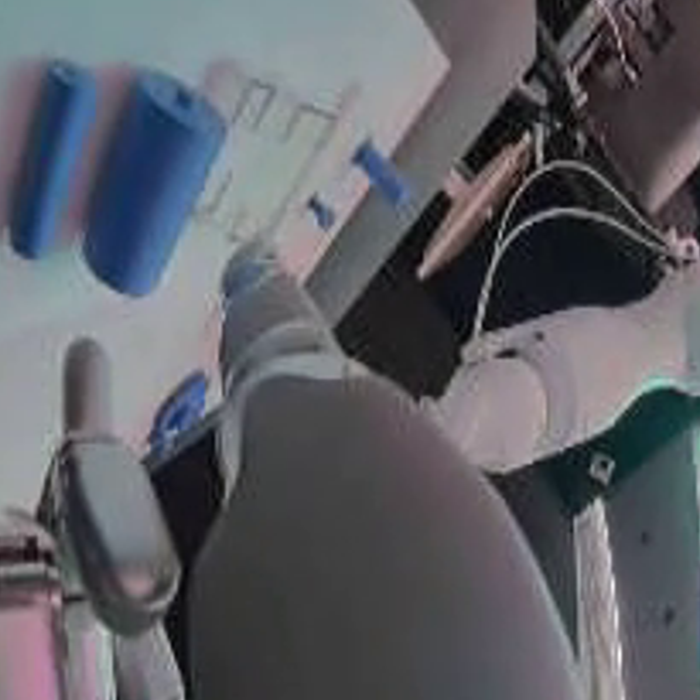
(1) From the camera, how far is the spot at pixel (493, 387)? Report lengths in cm. Leave out the unit.
Solution: 42.9
(2) Give the depth of the spot at pixel (530, 425) relative to the camera. Report lengths in cm. Leave out the unit.
Solution: 42.4
(3) Based on this photo, what's the distance between the spot at pixel (73, 227) and the spot at pixel (431, 35)? Report lengths in cm. Leave out the unit.
Solution: 27.5
